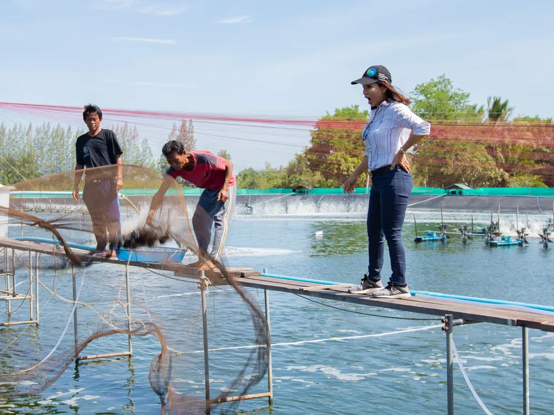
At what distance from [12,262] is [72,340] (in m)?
2.06

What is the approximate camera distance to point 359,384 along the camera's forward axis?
12388mm

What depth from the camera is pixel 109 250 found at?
771 cm

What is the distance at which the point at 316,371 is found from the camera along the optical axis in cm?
1328

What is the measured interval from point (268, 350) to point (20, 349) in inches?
340

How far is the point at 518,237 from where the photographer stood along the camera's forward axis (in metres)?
45.0

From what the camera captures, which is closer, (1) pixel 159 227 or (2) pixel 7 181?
(1) pixel 159 227

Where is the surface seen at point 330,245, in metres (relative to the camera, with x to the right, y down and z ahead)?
(2.93, 2.18, 42.47)

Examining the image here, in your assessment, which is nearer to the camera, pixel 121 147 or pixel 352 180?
pixel 352 180

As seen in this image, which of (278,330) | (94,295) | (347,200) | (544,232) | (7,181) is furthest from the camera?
(347,200)

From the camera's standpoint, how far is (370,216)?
732cm

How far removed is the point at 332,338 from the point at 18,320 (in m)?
7.53

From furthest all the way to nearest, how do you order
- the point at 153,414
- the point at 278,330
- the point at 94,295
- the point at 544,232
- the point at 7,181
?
the point at 544,232
the point at 278,330
the point at 7,181
the point at 153,414
the point at 94,295

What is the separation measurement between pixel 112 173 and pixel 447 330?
3.62 metres

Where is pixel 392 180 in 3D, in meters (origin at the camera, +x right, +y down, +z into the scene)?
(1.04, -0.24, 7.06)

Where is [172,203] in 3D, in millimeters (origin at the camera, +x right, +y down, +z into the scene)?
(-1018, -38, 7213)

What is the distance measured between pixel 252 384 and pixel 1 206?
3.09m

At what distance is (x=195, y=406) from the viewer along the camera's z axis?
7398 mm

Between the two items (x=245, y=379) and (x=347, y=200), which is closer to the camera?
(x=245, y=379)

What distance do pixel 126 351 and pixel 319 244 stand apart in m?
29.8

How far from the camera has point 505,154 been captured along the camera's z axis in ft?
201

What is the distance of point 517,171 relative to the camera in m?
65.5

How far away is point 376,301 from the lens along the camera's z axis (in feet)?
23.2
